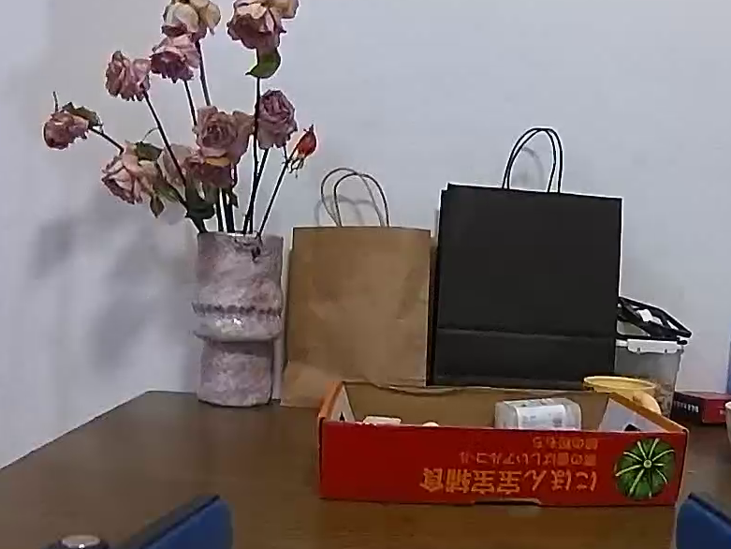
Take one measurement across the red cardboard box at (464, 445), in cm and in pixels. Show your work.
Physical span ≈ 32.3 cm
Edges: (318, 440), (684, 454)
Span in the image = sqrt((684 - 318)^2 + (454 - 440)^2) = 366 px
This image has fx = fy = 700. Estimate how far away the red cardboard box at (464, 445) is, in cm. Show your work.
Distance = focal length * physical span / span in the image = 700 * 32.3 / 366 = 61.8 cm
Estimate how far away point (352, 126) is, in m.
1.031
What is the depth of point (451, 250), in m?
0.953
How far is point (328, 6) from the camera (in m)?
1.012
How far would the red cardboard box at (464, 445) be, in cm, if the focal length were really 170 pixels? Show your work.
Distance = focal length * physical span / span in the image = 170 * 32.3 / 366 = 15.0 cm
